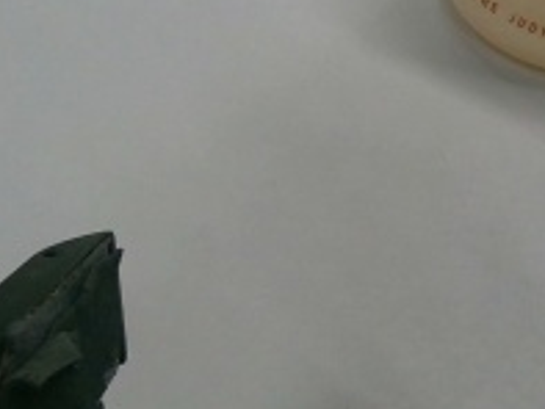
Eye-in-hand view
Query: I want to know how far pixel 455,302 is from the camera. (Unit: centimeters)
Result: The depth is 16.7 cm.
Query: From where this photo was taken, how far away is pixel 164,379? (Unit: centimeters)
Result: 15.6 cm, roughly.
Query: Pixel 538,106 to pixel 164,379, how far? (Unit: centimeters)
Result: Somewhere around 15.8 cm.
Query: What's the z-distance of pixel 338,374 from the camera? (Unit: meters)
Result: Estimated at 0.156 m.
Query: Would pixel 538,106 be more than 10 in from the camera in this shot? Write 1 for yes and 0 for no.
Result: 0
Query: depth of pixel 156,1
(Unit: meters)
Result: Estimated at 0.250 m.
